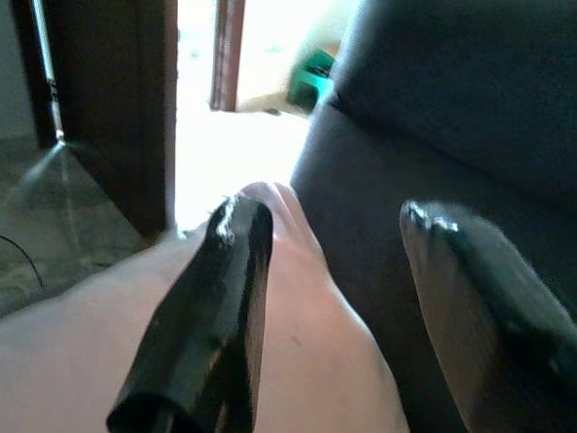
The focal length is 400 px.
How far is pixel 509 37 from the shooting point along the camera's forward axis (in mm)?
378

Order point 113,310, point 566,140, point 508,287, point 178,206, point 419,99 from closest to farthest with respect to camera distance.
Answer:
point 508,287 → point 113,310 → point 566,140 → point 419,99 → point 178,206

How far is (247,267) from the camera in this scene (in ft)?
0.220

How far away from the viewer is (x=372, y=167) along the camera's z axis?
1.561 ft

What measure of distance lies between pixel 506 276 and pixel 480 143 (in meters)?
0.394

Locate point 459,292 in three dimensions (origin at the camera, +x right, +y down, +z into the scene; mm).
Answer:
(30, 13, 70)

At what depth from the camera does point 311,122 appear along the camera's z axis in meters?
0.579

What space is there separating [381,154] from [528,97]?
0.527 feet

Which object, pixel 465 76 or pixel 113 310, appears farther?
pixel 465 76

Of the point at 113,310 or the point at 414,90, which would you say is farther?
the point at 414,90

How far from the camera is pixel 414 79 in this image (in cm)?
43.9

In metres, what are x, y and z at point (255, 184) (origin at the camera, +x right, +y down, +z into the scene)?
(-0.032, -0.031, 0.375)

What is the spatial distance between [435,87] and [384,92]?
62 millimetres

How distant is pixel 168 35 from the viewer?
869 millimetres

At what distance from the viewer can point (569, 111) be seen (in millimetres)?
355

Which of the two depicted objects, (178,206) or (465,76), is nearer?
(465,76)

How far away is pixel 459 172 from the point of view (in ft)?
1.414

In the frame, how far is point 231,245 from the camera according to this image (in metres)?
0.071

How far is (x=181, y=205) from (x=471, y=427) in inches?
44.32

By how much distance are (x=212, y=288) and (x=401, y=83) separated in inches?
17.60

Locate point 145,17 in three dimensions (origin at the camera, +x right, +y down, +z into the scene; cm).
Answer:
(-33.6, -46.9, 90.4)

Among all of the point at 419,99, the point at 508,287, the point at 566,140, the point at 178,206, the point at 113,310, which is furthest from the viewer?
the point at 178,206

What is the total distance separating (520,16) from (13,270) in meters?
1.301
